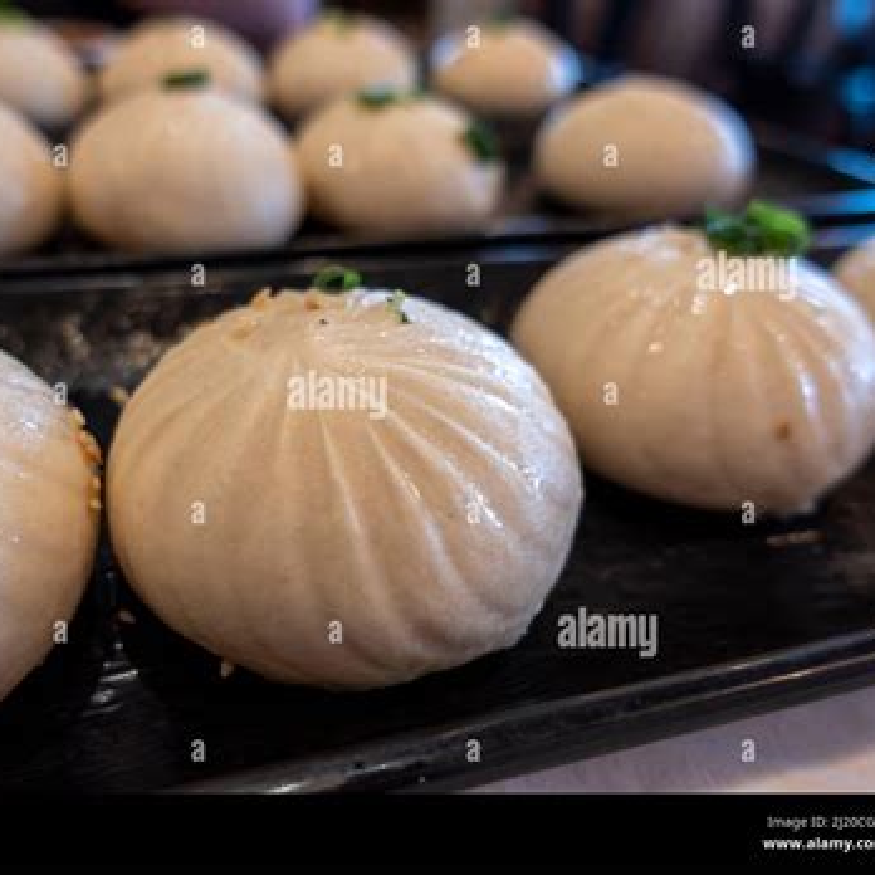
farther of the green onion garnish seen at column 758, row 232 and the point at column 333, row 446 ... The green onion garnish seen at column 758, row 232.
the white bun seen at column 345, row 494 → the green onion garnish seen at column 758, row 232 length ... 4 inches.
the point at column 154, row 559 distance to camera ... 9 inches.
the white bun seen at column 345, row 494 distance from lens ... 9 inches.
